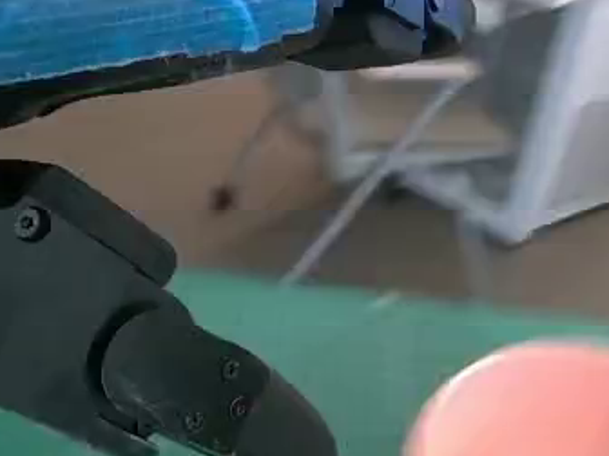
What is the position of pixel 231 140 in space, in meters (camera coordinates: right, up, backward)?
(-0.223, 0.271, -2.165)

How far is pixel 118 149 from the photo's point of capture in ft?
6.700

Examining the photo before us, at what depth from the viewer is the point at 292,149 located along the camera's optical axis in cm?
216.7

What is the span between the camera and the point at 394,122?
55.69 inches

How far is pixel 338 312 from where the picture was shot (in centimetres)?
51.4

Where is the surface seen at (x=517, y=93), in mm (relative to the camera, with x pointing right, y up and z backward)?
(533, 339, -1746)

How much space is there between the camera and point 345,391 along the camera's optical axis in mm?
454

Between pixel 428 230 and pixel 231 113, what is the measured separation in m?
0.783

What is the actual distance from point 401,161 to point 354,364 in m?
0.955

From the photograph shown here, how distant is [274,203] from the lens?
1.913 m

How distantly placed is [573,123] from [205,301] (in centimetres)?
144.1

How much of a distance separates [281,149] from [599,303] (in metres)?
0.991

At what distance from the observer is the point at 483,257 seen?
5.928 feet

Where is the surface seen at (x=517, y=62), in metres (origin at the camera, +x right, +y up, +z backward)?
(0.525, 0.409, -1.709)

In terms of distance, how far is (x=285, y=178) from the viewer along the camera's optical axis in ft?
6.638

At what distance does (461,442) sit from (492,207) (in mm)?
1683

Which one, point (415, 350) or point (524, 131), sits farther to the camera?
point (524, 131)

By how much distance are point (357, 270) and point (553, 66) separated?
2.224 ft

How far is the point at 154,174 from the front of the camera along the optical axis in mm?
1959
